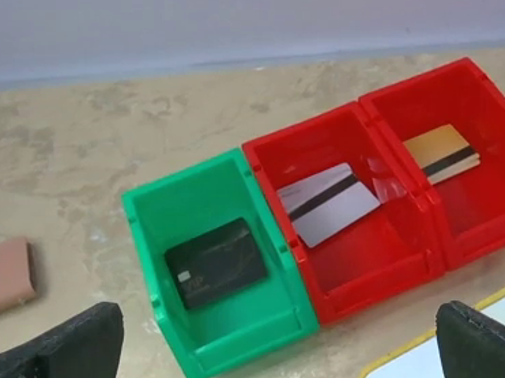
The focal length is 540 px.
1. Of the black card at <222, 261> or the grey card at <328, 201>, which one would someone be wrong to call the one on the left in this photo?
The grey card
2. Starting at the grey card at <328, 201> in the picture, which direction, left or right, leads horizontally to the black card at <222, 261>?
Left
